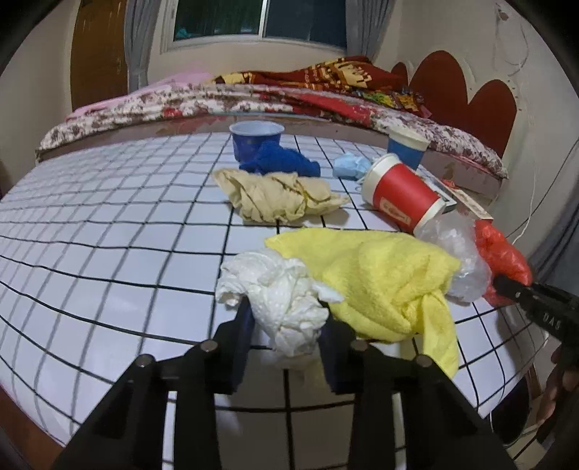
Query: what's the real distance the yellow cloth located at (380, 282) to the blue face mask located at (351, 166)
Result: 0.217 m.
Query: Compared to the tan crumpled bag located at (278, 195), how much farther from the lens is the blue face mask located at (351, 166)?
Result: 0.090 m.
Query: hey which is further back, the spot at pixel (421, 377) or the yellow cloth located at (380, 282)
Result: The yellow cloth located at (380, 282).
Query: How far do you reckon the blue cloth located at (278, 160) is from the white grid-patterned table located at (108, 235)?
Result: 0.202 m.
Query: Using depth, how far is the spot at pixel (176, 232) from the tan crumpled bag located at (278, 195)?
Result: 0.099 m.
